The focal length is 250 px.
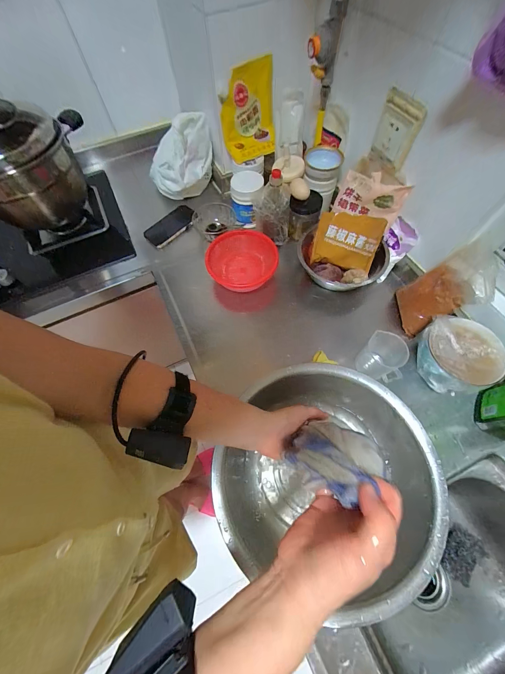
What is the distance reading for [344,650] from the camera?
1.199ft

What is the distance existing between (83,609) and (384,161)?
0.809 m

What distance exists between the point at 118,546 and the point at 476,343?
640mm

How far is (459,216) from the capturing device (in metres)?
0.500

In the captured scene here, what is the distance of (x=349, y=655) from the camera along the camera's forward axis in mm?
361

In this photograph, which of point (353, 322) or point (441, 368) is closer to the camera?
point (441, 368)

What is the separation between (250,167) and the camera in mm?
689

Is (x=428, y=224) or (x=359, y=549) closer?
(x=359, y=549)

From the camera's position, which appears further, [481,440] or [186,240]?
[186,240]

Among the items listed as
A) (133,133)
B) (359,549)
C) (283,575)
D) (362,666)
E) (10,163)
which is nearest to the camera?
(359,549)

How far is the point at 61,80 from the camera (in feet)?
2.581

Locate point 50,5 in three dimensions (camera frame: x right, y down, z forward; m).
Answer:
(-0.459, -0.749, 0.600)

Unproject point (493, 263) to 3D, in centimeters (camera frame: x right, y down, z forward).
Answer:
(40.6, -12.2, 43.5)

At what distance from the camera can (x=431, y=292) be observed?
51.1 centimetres

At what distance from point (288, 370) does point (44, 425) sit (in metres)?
0.350

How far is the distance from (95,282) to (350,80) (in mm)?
784

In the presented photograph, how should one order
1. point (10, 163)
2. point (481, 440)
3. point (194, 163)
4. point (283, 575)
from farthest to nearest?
point (194, 163) → point (10, 163) → point (481, 440) → point (283, 575)

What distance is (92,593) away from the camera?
0.685ft

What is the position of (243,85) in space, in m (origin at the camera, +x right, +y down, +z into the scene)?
(-0.020, -0.538, 0.566)

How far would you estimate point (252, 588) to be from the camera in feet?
0.700

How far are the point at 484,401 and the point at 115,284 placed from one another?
87.2cm

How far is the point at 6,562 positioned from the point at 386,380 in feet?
1.835

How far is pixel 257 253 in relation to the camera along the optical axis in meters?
0.677
